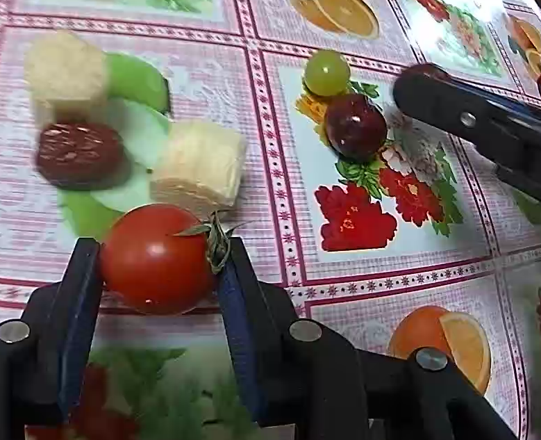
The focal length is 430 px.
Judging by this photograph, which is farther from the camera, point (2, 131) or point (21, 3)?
point (21, 3)

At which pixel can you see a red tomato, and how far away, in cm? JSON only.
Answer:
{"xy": [155, 267], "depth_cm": 10.2}

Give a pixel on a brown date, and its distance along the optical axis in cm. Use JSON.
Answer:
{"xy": [79, 153], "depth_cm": 12.8}

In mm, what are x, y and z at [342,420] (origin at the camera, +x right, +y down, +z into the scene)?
(14, 34, 67)

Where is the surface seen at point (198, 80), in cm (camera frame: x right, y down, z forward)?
(-3.1, -6.1, 17.8)

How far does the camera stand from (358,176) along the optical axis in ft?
0.633

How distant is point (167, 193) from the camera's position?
132 mm

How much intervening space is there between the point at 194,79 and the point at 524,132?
0.443 ft

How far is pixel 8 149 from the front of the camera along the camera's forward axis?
13.3 cm

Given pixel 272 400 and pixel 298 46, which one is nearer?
pixel 272 400

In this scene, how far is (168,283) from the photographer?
0.340 ft

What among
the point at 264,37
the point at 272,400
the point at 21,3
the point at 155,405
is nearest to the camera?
the point at 272,400

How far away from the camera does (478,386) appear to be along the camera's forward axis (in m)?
0.174

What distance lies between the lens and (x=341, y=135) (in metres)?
0.179

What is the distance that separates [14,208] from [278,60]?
0.462 feet

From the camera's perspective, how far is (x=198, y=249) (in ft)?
0.352

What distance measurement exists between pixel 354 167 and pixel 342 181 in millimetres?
12

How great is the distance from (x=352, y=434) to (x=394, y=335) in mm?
112

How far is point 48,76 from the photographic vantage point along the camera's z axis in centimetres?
11.8
